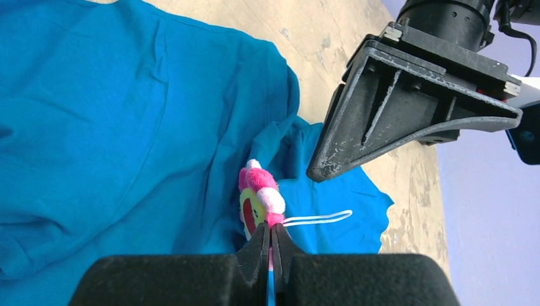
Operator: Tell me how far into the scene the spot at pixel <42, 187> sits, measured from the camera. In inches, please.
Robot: About 5.6in from the camera.
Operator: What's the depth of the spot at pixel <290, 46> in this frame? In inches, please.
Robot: The depth is 13.8in.
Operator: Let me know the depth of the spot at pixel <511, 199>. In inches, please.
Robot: Close to 21.5in.
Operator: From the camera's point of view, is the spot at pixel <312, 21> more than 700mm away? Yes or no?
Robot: No
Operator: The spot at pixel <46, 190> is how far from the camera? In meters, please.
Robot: Roughly 0.144m from the viewpoint.
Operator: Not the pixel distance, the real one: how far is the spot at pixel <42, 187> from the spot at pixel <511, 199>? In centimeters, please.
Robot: Best guess: 72.1cm.
